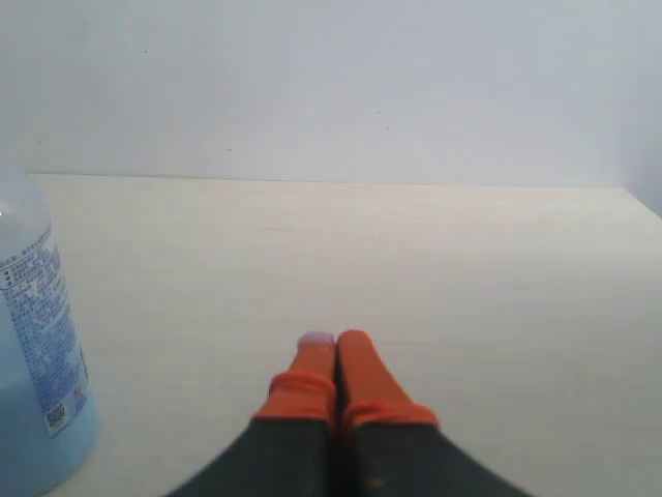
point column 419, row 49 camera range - 62 cm
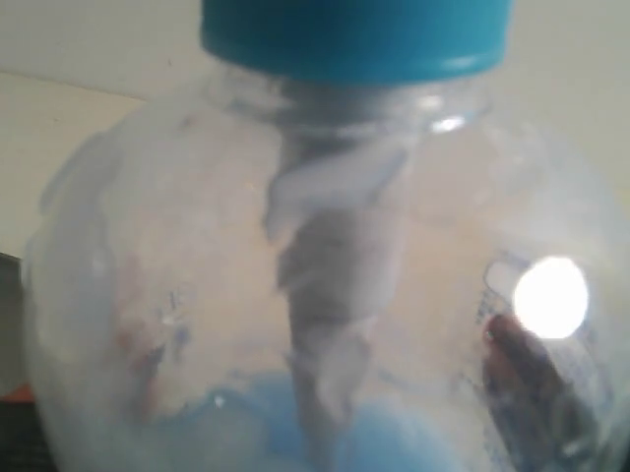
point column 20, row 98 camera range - 49 cm
